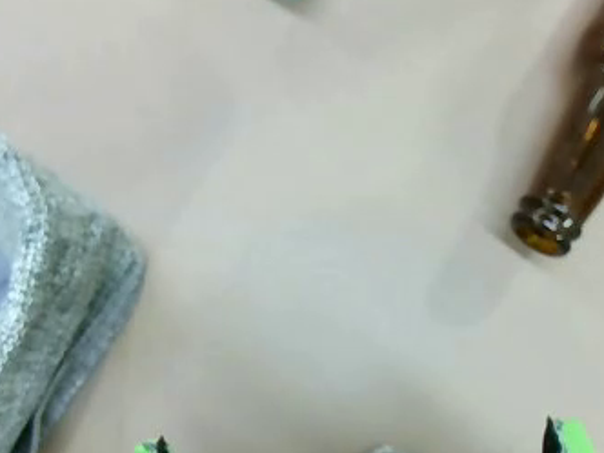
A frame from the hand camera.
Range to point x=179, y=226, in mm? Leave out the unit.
252

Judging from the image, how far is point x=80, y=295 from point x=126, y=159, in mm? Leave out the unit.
80

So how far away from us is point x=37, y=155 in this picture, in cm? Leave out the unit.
25.4

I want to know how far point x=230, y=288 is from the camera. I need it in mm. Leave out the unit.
249

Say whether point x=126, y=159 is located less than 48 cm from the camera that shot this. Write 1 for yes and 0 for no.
1

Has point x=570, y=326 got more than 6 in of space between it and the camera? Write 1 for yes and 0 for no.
1

